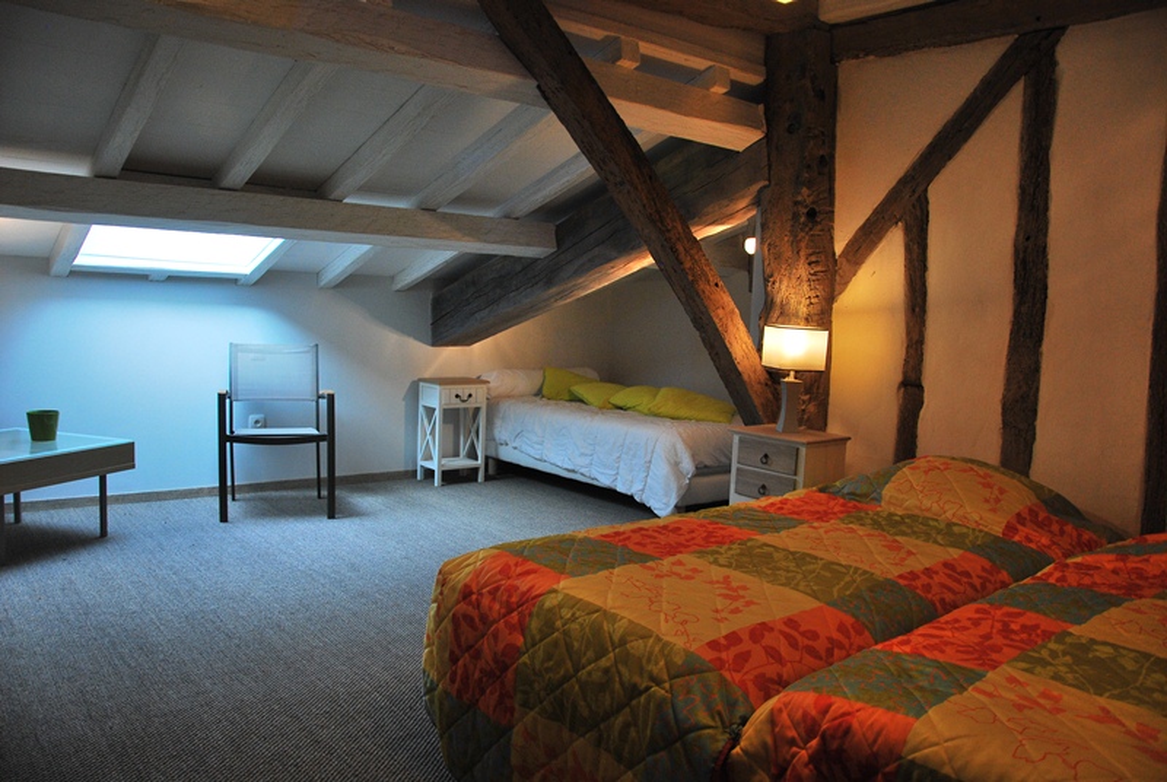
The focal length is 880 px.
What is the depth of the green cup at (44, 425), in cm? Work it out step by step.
Opposite edges: (26, 416), (59, 416)
Real size: about 15.0 cm
Size in the image = 59 - 26 = 33 px
Distance from the camera = focal length * real size / size in the image = 880 * 15.0 / 33 = 400.0 cm
